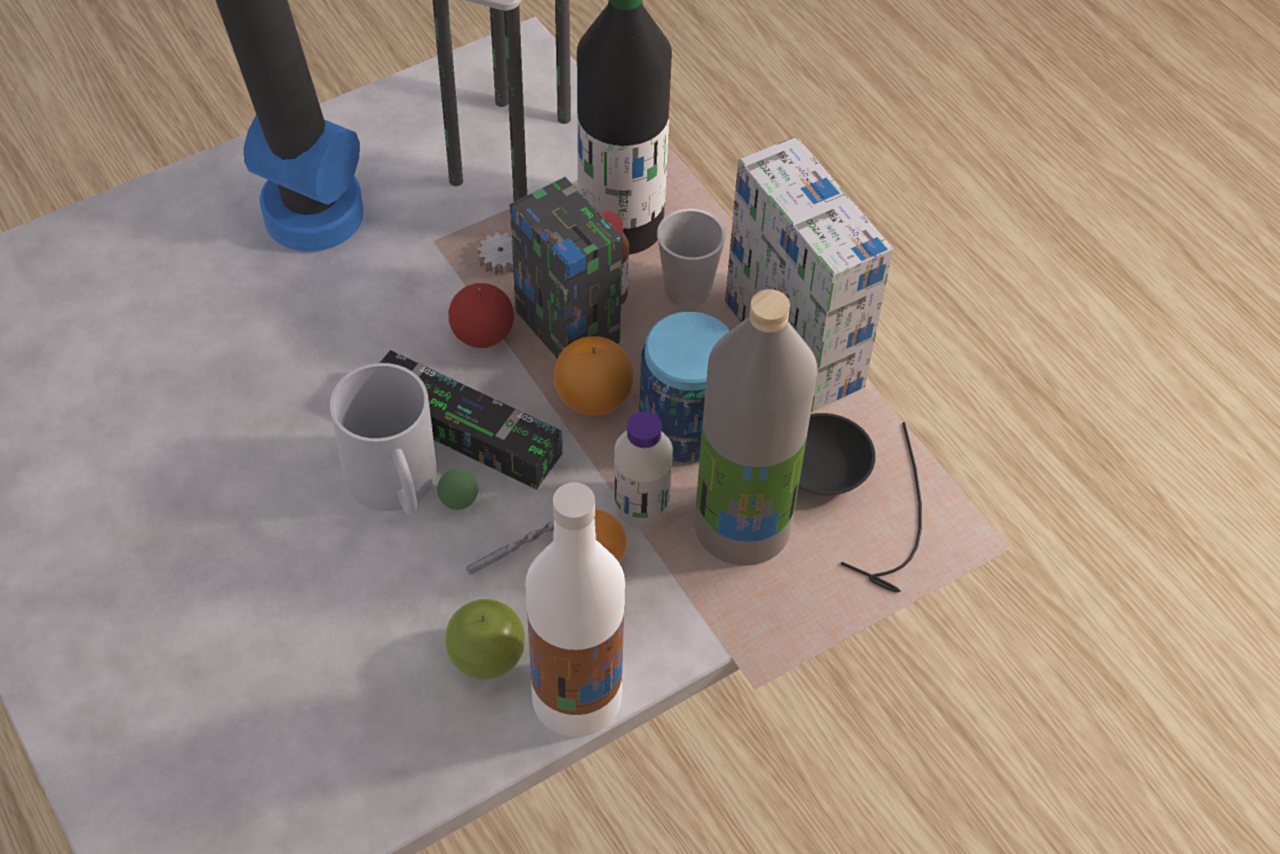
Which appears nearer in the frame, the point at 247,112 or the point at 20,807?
the point at 20,807

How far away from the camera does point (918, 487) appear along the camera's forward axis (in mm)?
1650

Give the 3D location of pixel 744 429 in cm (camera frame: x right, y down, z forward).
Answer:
(8.4, 0.2, 143.6)

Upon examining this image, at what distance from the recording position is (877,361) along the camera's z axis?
8.450 feet

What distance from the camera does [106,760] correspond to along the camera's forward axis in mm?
1477

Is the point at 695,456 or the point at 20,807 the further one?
the point at 20,807

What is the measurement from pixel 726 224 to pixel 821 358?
263 mm

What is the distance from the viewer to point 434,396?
5.432ft

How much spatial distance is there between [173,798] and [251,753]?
7.1 centimetres

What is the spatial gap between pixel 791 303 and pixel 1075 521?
3.063ft

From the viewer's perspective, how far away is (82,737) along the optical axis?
1.489 metres

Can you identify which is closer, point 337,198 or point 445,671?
point 445,671

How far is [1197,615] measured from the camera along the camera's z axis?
2339 mm

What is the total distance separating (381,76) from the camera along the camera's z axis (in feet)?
9.507

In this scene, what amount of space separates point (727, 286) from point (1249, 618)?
3.266 feet

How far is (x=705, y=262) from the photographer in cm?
171.2

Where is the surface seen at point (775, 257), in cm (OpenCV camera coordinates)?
(12.3, -15.4, 163.0)
